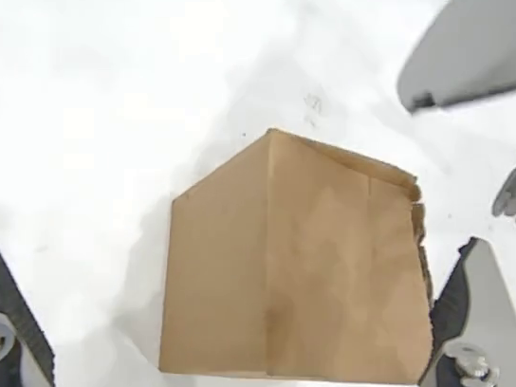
Input: Ignore everything else; how wide is the carton near column 295, row 275? Measure in cm.
Output: Just about 10.7 cm.
Input: So how far away from us is the carton near column 295, row 275 in this picture? Measure in cm.
Output: That's 14.3 cm.
